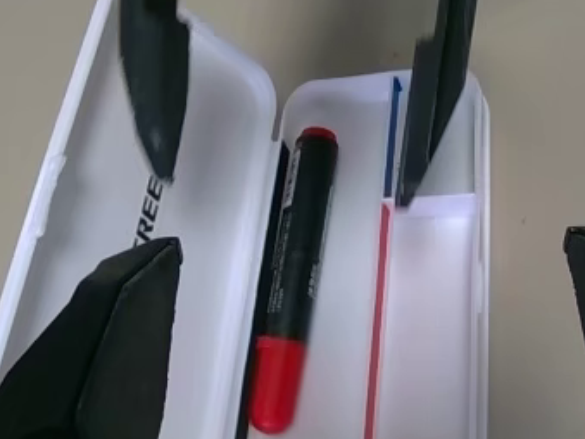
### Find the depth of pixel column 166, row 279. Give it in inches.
about 4.5 in

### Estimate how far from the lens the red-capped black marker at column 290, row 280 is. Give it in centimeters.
about 25.8 cm

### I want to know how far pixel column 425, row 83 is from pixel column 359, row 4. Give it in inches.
about 6.0 in

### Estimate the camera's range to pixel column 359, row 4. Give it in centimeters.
about 33.5 cm

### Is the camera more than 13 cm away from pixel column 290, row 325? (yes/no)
yes

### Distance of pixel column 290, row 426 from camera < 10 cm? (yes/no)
no

